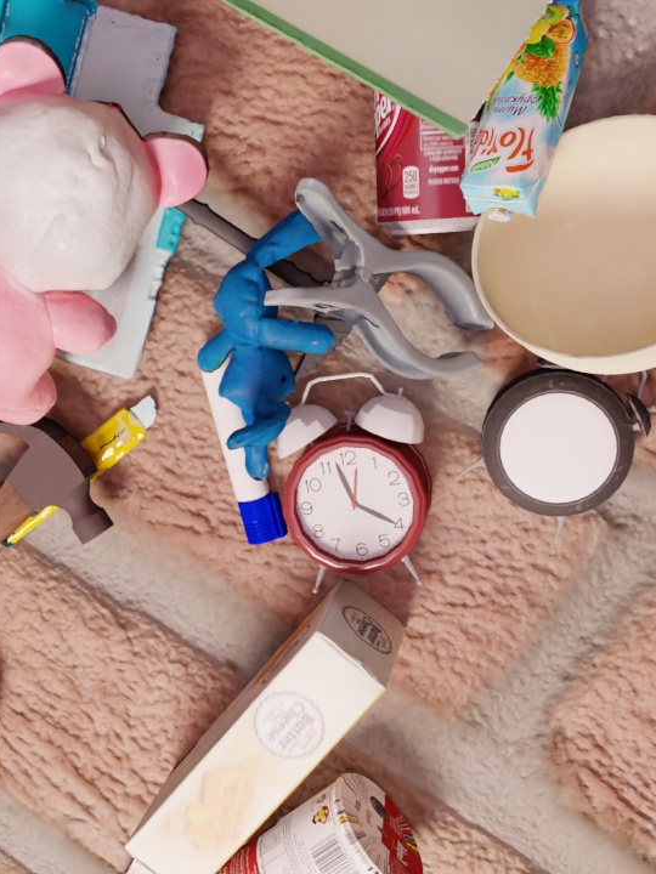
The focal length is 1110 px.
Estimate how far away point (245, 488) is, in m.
0.73
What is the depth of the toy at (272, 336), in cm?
66.2
